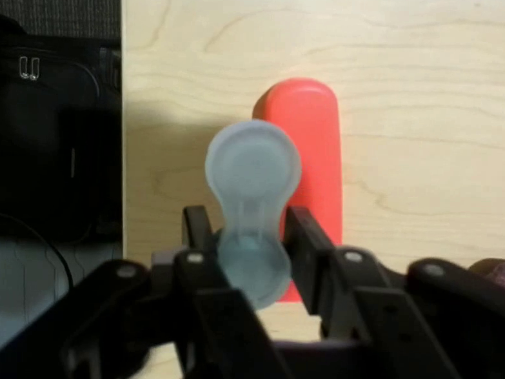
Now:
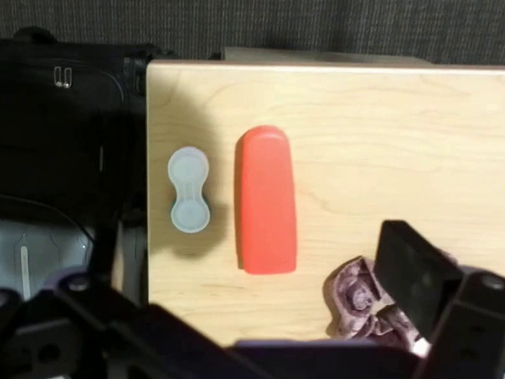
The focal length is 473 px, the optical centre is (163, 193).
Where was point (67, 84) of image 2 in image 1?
[34, 77]
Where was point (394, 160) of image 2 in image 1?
[484, 133]
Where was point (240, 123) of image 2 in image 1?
[262, 75]
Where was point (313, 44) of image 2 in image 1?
hidden
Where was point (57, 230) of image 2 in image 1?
[22, 245]
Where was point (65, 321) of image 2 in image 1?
on the gripper
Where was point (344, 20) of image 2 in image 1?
hidden
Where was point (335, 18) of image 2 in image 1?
hidden
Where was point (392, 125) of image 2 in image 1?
[485, 79]
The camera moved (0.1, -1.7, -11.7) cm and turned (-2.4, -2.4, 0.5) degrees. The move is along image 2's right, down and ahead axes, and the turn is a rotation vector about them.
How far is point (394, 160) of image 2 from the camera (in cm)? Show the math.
Match in image 1: (484, 133)
Lens distortion: small
With the camera's turn undone = (484, 133) rotated by (2.4, 2.4, -0.5) degrees = (515, 108)
Disparity in x = 515 − 394 = 121 px
Pixels from centre = 515 − 163 = 352 px
Depth = (focal length × move right − pixels from centre × move ahead) ÷ disparity = (473 × 0.1 − 352 × (-11.7)) ÷ 121 = (47.3 − (-4118.4)) ÷ 121 = 4165.7 ÷ 121 = 34.4 cm
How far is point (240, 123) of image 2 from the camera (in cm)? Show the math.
Match in image 1: (262, 75)
Lens distortion: small
With the camera's turn undone = (262, 75) rotated by (2.4, 2.4, -0.5) degrees = (283, 51)
Disparity in y = 51 − 123 = -72 px
Pixels from centre = 51 − 193 = -142 px
Depth = (focal length × move down − pixels from centre × move ahead) ÷ disparity = (473 × (-1.7) − (-142) × (-11.7)) ÷ (-72) = (-804.1 − 1661.4) ÷ (-72) = -2465.5 ÷ (-72) = 34.2 cm
